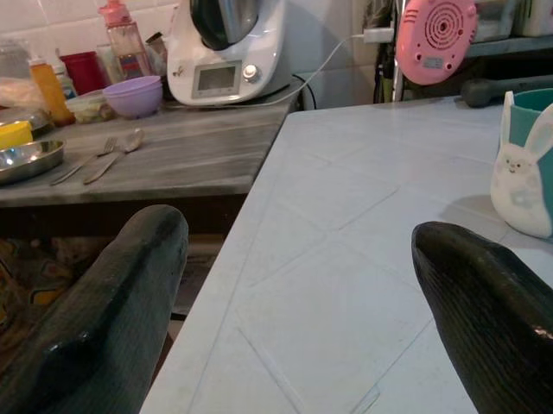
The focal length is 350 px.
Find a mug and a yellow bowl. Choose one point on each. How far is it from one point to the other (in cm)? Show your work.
Mug: at (523, 167), depth ~ 24.0 cm
Yellow bowl: at (15, 134), depth ~ 67.1 cm
Offset across the image ~ 68.3 cm
Depth offset = 67.1 - 24.0 = 43.1 cm
Distance = sqrt(offset across the image**2 + depth offset**2) = sqrt(68.3**2 + 43.1**2) = 80.8 cm
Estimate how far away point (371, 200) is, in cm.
34.9
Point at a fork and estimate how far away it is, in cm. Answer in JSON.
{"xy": [110, 144], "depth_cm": 64.2}
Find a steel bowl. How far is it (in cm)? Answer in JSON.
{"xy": [22, 166], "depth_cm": 54.9}
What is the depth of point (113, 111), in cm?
87.7
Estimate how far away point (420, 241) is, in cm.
9.5
